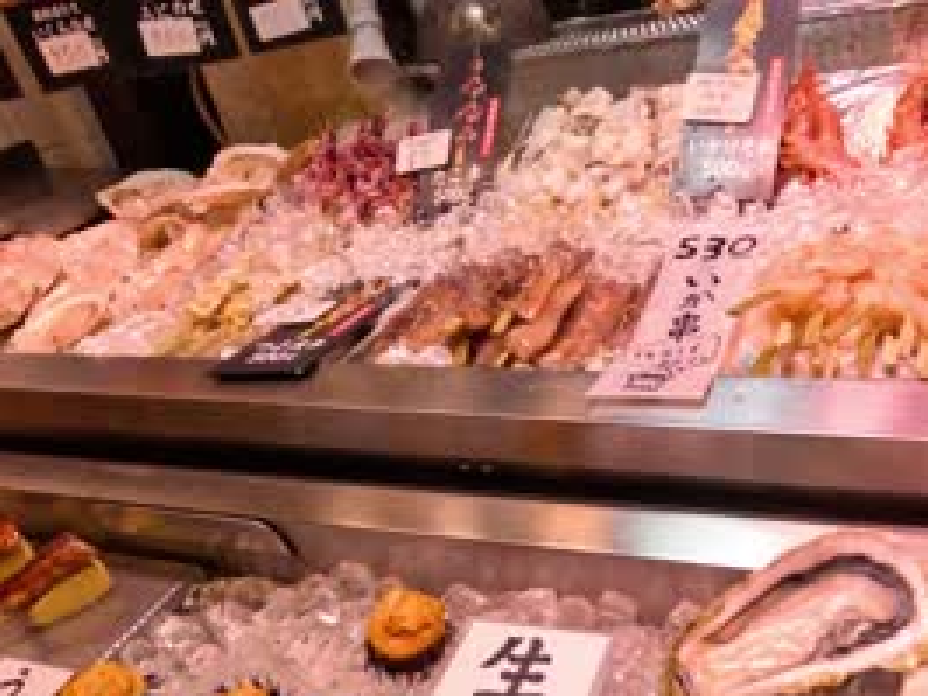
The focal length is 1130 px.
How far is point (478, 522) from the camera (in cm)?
72.7
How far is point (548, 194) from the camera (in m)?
0.973
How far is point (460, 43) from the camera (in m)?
1.051
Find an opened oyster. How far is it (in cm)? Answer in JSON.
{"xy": [807, 627], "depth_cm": 55.0}
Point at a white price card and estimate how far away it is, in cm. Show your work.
Position in the image: (684, 320)
Edges: (635, 400), (740, 229)
Size in pixels = sqrt((740 - 635)**2 + (400 - 229)**2) = 201 px
Real size ~ 12.9 cm
Distance from the camera = focal length * real size / size in pixels = 1130 * 12.9 / 201 = 72.5 cm
